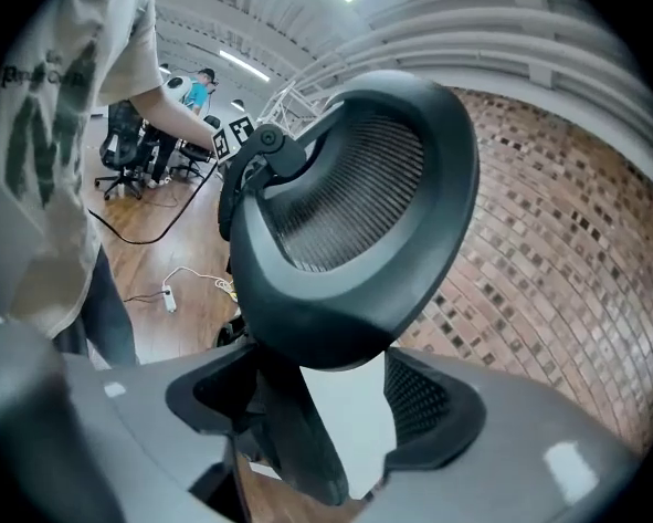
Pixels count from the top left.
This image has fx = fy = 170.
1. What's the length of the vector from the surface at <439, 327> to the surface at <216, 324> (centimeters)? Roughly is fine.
132 centimeters
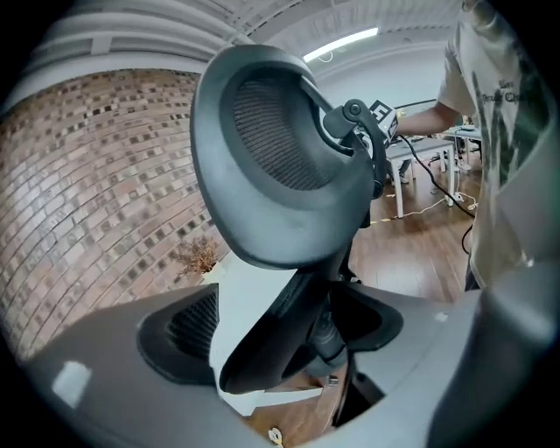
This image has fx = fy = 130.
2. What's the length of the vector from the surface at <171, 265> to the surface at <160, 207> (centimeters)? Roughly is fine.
30 centimeters
